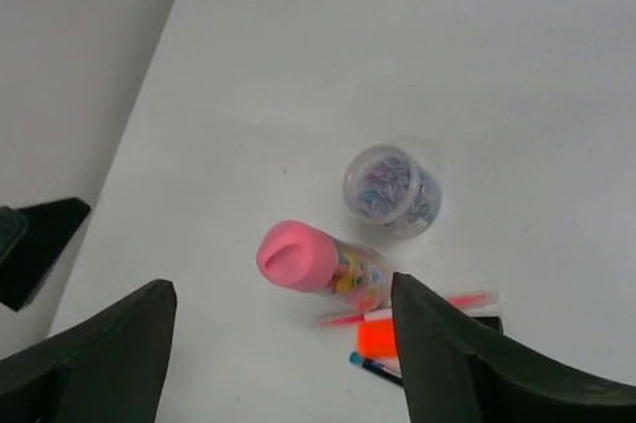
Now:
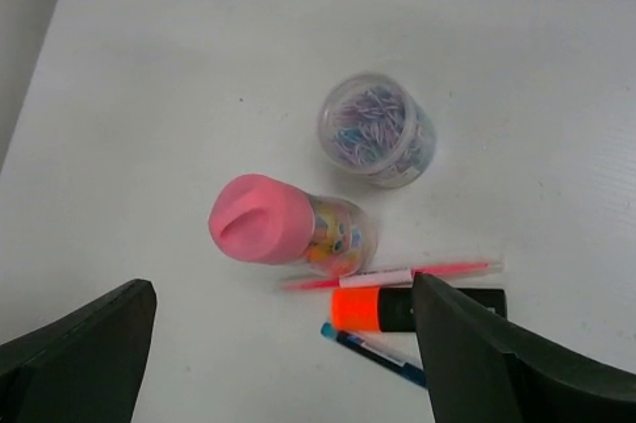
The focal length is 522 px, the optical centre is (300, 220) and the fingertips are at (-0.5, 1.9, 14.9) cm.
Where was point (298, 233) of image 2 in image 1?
[325, 264]
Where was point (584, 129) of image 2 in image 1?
[557, 184]
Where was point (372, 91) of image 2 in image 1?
[386, 159]
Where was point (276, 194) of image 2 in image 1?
[308, 234]
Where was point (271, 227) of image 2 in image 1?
[303, 259]
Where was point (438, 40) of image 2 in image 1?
[440, 118]
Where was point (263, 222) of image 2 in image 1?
[297, 255]
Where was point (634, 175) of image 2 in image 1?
[598, 219]
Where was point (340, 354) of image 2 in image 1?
[366, 378]
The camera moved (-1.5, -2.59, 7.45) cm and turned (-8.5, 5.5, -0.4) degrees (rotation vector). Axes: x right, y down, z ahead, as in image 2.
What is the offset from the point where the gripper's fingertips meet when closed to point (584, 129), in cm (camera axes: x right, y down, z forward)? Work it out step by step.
In image 1: (557, 184)
Lens distortion: small
Corrected for the turn = (557, 184) rotated by (8.5, -5.5, 0.4) degrees = (502, 110)
Disparity in x = 502 - 584 = -82 px
Pixels from centre = 502 - 300 = 202 px
Depth = (focal length * move right - pixels from centre * move ahead) / disparity = (522 * (-1.5) - 202 * 7.45) / (-82) = (-783 - 1504.9) / (-82) = -2287.9 / (-82) = 27.9 cm
Right of the camera ~ 15.4 cm
Down from the camera ~ -4.9 cm
From the fingertips = (right, down, depth) - fingertips = (15.4, -4.9, 27.9) - (-0.5, 1.9, 14.9) = (15.9, -6.8, 13.0) cm
Between the fingers? no
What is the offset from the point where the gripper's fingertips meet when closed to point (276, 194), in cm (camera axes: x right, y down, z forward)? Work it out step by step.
In image 1: (308, 234)
Lens distortion: small
Corrected for the turn = (308, 234) rotated by (8.5, -5.5, 0.4) degrees = (258, 156)
Disparity in y = 156 - 194 = -38 px
Pixels from centre = 156 - 220 = -64 px
Depth = (focal length * move down - pixels from centre * move ahead) / disparity = (522 * (-2.59) - (-64) * 7.45) / (-38) = (-1351.98 - (-476.8)) / (-38) = -875.18 / (-38) = 23.0 cm
Right of the camera = (x - centre x) * depth / focal length = (276 - 300) * 23.0 / 522 = -1.1 cm
Down from the camera = (y - centre y) * depth / focal length = (194 - 220) * 23.0 / 522 = -1.1 cm
From the fingertips = (right, down, depth) - fingertips = (-1.1, -1.1, 23.0) - (-0.5, 1.9, 14.9) = (-0.6, -3.0, 8.1) cm
Between the fingers? no
